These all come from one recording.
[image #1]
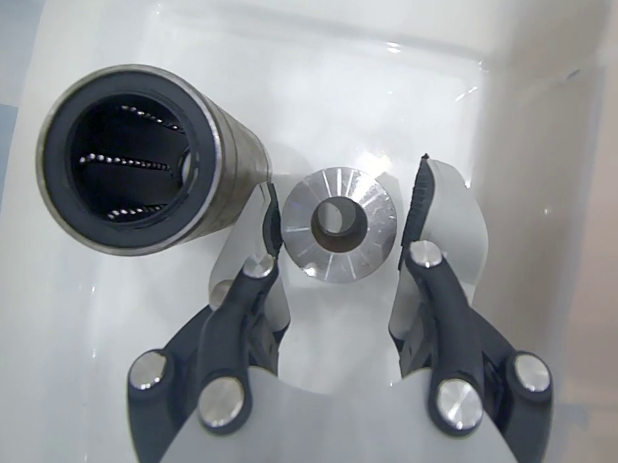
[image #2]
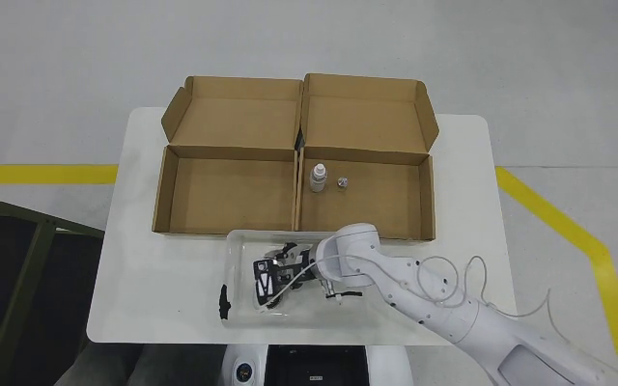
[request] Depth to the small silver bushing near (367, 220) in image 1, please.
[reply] around 10.3 centimeters
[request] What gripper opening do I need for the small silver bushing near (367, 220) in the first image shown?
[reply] around 3.7 centimeters
